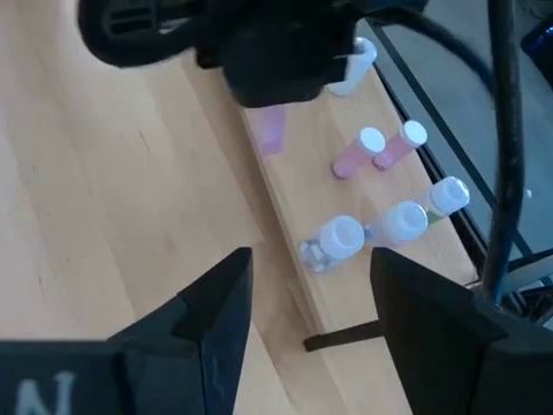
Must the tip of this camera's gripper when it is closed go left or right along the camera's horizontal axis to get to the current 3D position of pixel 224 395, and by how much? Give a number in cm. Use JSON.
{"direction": "left", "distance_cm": 2.1}

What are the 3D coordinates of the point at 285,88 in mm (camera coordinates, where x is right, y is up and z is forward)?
(4, 54, 168)

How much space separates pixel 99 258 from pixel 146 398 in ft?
1.029

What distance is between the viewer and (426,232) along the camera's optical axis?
40.2 centimetres

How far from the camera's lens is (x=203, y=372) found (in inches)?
2.73

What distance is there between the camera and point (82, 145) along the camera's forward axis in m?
0.358

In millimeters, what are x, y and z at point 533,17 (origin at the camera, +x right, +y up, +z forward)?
(1789, 1317, 2585)

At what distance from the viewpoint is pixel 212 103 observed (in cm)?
42.9

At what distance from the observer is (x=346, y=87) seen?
423mm

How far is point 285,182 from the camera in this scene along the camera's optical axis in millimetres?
366

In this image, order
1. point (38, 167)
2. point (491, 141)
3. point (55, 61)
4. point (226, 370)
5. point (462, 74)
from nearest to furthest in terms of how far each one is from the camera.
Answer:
point (226, 370) → point (38, 167) → point (55, 61) → point (491, 141) → point (462, 74)

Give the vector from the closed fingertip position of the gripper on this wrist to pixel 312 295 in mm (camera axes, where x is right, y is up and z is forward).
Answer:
(23, -59, 221)

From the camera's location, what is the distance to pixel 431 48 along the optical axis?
214.0cm

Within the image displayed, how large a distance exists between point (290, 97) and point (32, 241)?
0.266 metres

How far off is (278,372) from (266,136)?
22.5cm

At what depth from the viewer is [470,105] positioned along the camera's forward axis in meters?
2.062

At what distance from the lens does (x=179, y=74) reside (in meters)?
0.427

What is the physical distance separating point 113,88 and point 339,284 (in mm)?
307

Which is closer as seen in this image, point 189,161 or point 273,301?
point 273,301

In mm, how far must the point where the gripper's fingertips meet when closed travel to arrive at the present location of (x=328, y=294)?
237

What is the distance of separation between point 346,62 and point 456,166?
6.225 ft

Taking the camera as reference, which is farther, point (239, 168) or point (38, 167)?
point (239, 168)

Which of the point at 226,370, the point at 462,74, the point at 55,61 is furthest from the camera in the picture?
the point at 462,74

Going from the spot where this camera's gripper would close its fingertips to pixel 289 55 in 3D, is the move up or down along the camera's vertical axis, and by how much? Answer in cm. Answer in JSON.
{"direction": "up", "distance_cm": 8.3}

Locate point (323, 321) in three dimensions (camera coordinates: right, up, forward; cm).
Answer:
(4.0, -9.8, 32.4)

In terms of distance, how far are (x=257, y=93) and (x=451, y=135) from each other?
1993 millimetres

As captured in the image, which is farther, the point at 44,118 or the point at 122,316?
the point at 44,118
